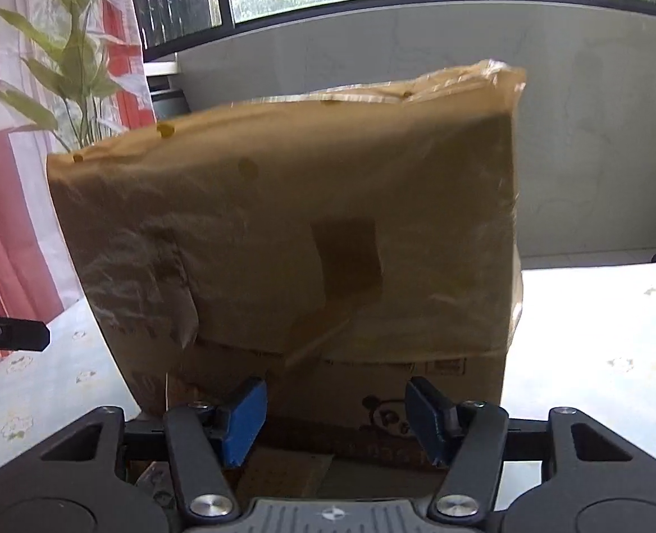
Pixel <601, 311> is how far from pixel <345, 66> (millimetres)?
Roughly 1241 millimetres

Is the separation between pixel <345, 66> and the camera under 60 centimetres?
Nope

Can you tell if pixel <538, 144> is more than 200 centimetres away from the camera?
Nope

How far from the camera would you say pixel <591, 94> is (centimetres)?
Roughly 121.5 centimetres

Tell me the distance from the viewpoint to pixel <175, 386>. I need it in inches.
Roughly 9.2 inches

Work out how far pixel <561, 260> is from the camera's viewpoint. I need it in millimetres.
Roughly 1464 millimetres

